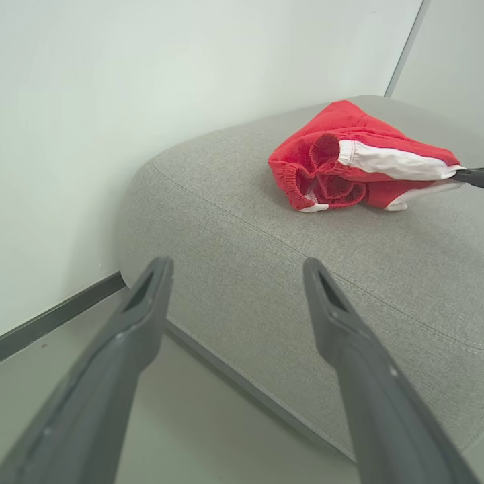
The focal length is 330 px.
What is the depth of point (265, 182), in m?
0.43
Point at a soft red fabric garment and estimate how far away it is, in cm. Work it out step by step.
Pixel: (347, 162)
Edge pixels: (269, 156), (452, 155)
Size in the image = sqrt((452 - 269)^2 + (156 - 155)^2) = 183 px
Physical size: about 19.8 cm
Distance = focal length * physical size / size in the image = 330 * 19.8 / 183 = 35.7 cm
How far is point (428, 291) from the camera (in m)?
0.34
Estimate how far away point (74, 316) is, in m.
0.61
